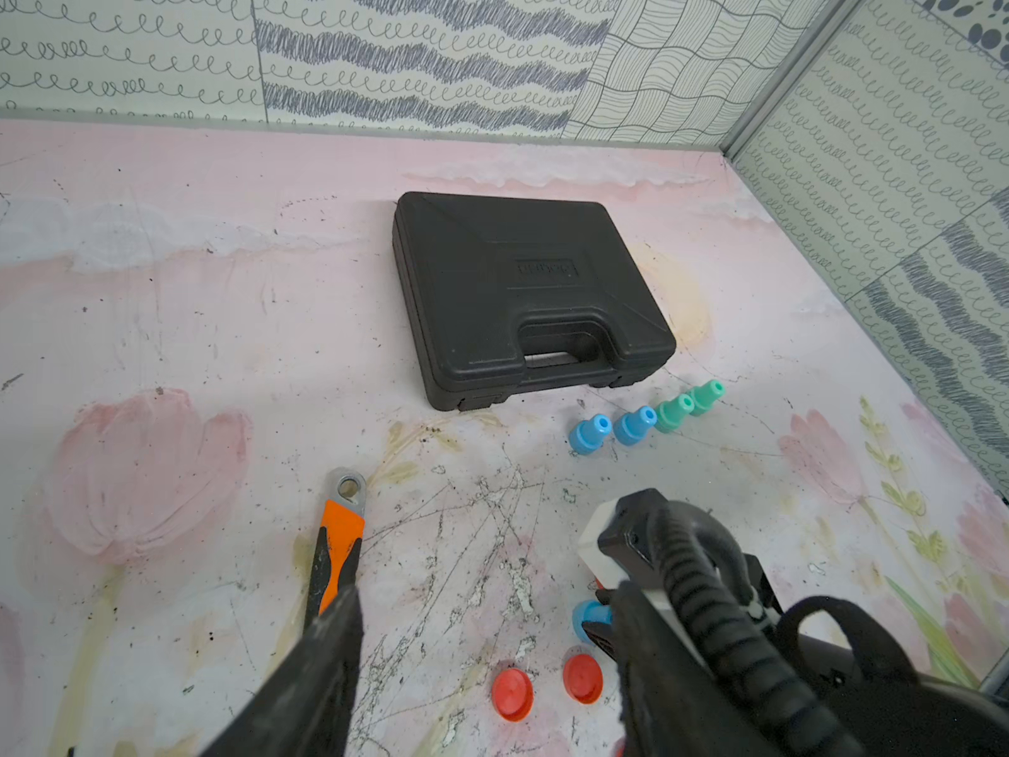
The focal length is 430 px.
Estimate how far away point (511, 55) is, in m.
0.530
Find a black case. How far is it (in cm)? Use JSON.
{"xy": [519, 274], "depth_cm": 37.0}
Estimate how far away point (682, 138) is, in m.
0.773
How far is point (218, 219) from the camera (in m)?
0.383
